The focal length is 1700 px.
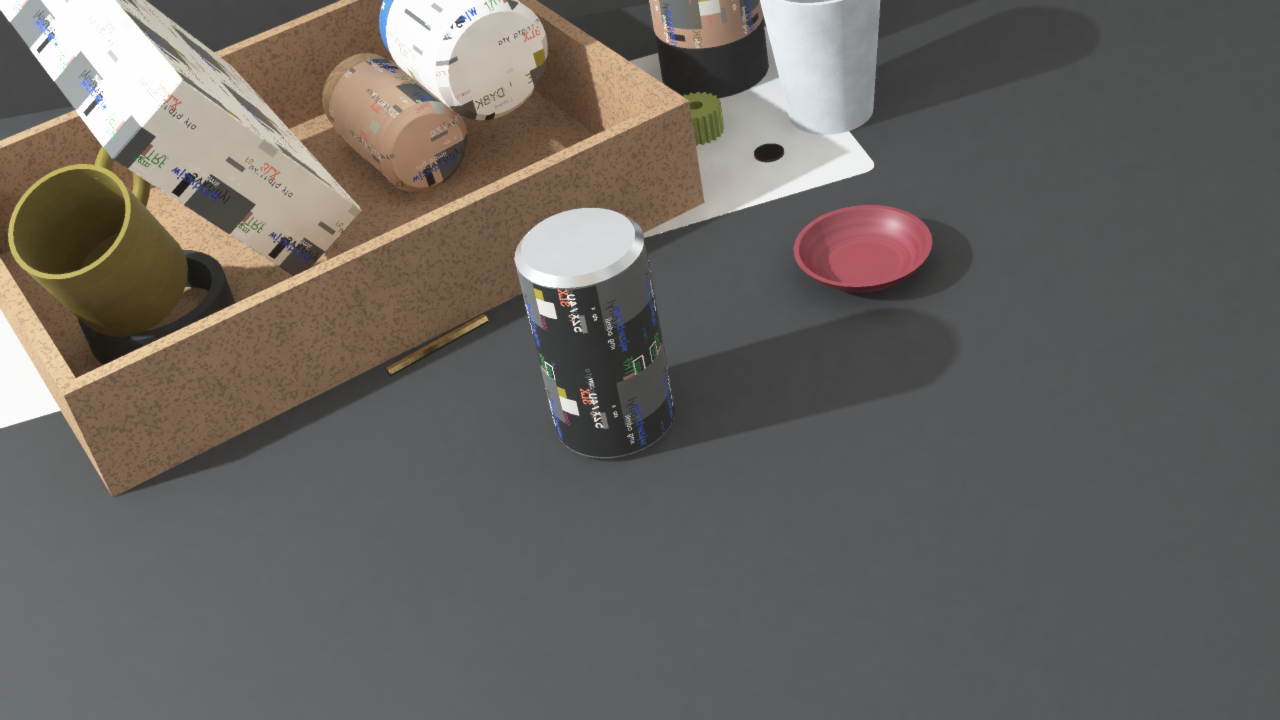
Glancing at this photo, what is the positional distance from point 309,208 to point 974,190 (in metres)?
0.40

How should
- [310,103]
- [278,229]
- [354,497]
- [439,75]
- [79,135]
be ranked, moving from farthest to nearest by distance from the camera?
[310,103]
[79,135]
[439,75]
[278,229]
[354,497]

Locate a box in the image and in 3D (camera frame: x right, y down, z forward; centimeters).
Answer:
(187, 124), at (-24.5, -12.8, 92.0)

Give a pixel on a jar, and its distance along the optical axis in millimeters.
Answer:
[394, 122], 1089 millimeters

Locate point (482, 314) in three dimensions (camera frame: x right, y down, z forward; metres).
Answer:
(-0.094, -0.027, 1.012)

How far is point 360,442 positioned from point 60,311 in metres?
0.27

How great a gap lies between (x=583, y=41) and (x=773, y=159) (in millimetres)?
146

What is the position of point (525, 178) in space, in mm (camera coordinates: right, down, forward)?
(-67, -106, 990)

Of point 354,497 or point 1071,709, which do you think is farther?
point 354,497

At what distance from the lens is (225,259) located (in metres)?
1.10

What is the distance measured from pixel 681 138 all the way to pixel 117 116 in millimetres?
331

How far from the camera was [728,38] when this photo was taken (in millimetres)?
1144

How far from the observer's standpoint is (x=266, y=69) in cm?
118.9

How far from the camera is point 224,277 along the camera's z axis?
1044 millimetres

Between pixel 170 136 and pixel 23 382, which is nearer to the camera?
pixel 170 136

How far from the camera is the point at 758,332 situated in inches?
38.11

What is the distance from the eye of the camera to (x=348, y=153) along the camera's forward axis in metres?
1.18

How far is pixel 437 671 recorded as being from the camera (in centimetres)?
80.7

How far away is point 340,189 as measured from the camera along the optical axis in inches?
40.37
